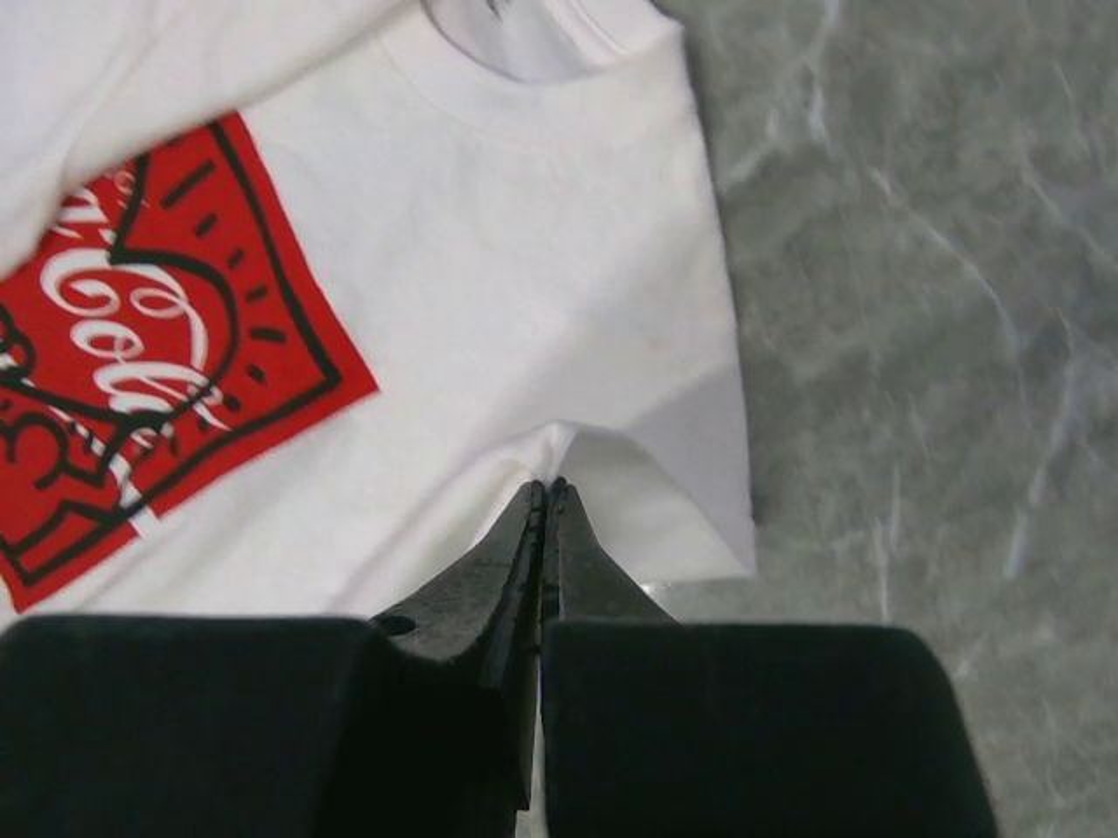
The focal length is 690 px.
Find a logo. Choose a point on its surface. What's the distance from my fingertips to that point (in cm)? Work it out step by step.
Where the fingertips would meet: at (548, 500), depth ≈ 14.9 cm
Logo: at (177, 344), depth ≈ 31.9 cm
Forward = object depth - fingertip depth = 31.9 - 14.9 = 17.0 cm
Right of the fingertips ≈ -18.0 cm
Down from the fingertips ≈ -5.1 cm
Distance = √(forward² + right² + down²) = √(17.0² + (-18.0)² + (-5.1)²) = 25.3 cm
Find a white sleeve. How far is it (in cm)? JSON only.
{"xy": [107, 77], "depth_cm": 30.6}
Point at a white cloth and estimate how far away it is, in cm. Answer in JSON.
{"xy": [507, 234], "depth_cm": 28.0}
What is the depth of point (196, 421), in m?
0.321
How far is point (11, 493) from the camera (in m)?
0.352
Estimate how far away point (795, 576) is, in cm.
27.4
